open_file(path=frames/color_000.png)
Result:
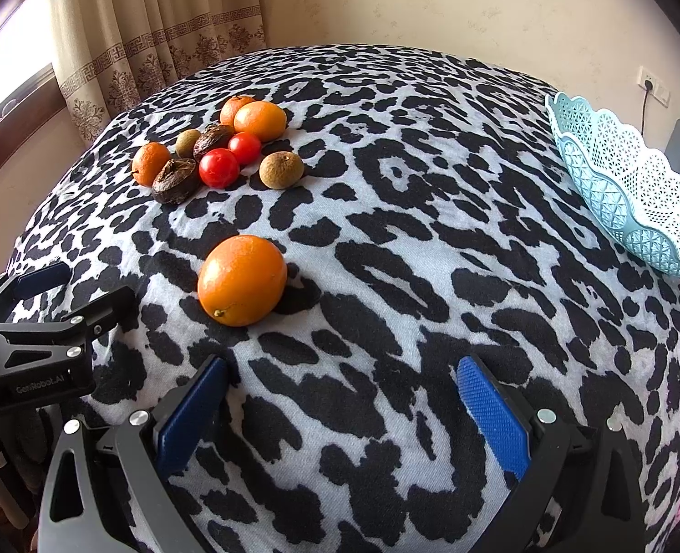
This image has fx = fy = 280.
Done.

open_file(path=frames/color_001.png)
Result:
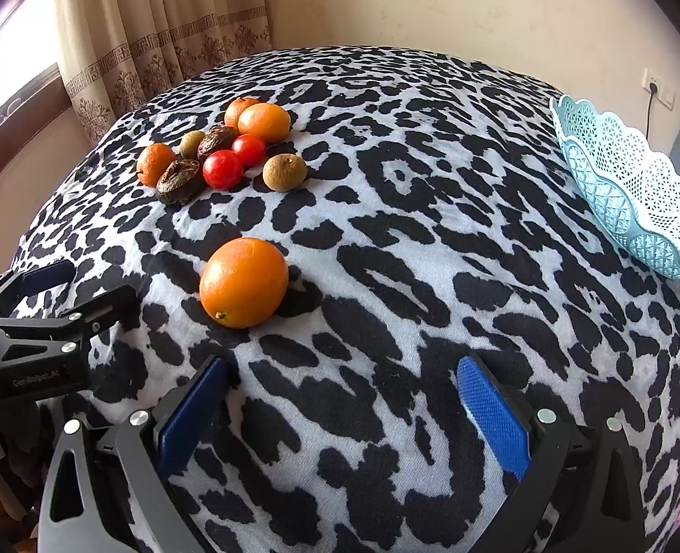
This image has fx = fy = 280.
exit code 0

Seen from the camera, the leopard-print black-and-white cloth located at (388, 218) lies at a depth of 155 mm.
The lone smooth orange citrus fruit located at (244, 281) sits 106 mm from the camera.
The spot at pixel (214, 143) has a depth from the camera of 184 mm.
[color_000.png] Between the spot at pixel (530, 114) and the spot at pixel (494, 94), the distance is 54 mm.
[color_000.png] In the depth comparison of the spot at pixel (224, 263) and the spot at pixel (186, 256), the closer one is the spot at pixel (224, 263).
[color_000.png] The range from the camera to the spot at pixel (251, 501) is 74 mm.
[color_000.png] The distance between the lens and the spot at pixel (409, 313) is 121 mm.
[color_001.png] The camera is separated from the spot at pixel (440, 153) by 189 mm.
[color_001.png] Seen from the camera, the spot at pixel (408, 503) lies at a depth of 74 mm.
